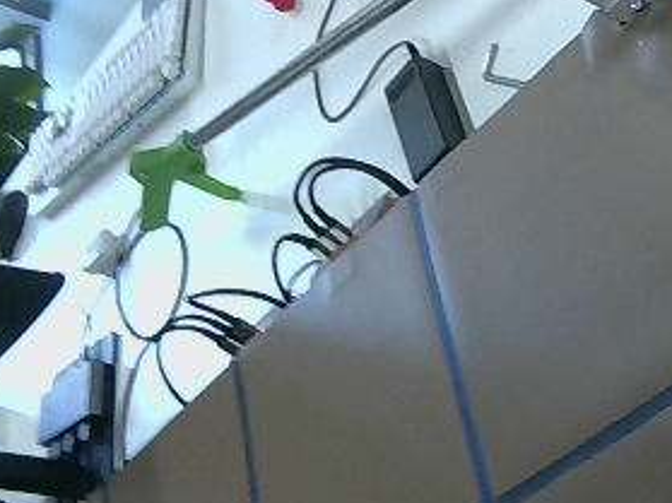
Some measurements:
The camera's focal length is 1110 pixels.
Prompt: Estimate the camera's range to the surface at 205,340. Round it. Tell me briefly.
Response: Depth: 118 centimetres.

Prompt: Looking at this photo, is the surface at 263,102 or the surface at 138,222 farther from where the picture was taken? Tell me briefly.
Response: The surface at 138,222 is farther.

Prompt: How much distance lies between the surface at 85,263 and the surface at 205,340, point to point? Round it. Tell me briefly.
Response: I get 41 centimetres.

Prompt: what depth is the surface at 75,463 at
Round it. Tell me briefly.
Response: Close to 134 centimetres.

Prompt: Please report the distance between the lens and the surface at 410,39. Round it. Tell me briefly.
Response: Around 97 centimetres.

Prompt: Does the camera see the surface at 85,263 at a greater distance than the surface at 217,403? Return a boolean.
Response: true

